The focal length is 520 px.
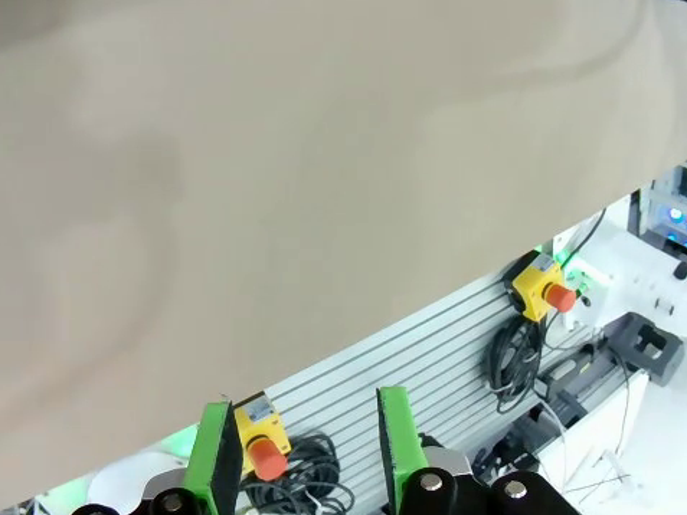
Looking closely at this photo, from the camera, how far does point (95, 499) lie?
534mm

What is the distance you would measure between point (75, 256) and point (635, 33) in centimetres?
63.9

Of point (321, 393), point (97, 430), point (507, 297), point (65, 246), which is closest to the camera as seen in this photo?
point (65, 246)

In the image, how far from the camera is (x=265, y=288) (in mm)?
404

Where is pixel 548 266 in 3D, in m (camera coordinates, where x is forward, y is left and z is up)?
(0.761, -0.314, -0.012)

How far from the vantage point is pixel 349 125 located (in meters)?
0.384

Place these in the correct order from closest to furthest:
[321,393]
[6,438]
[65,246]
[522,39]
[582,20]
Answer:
[65,246] → [6,438] → [522,39] → [582,20] → [321,393]

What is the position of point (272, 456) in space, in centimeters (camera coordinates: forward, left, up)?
(55.2, 7.7, -22.3)

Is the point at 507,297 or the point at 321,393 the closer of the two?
the point at 321,393

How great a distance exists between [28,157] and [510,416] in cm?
97.6

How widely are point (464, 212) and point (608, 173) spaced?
10.05 inches

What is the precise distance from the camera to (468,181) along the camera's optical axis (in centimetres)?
47.2

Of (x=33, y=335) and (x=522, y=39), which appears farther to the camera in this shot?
(x=522, y=39)

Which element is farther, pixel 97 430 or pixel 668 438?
pixel 668 438

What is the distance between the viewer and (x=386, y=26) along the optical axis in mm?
365

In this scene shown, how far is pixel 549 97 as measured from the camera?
1.598ft

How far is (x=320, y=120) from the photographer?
36.9cm

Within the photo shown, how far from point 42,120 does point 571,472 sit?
1.204m

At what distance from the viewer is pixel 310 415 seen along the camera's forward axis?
2.270 ft

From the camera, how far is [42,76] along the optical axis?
258 mm

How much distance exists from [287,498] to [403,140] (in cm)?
53.1

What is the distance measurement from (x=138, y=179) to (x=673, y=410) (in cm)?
249.9

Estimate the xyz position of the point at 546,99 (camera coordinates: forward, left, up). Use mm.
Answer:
(487, -206, 159)
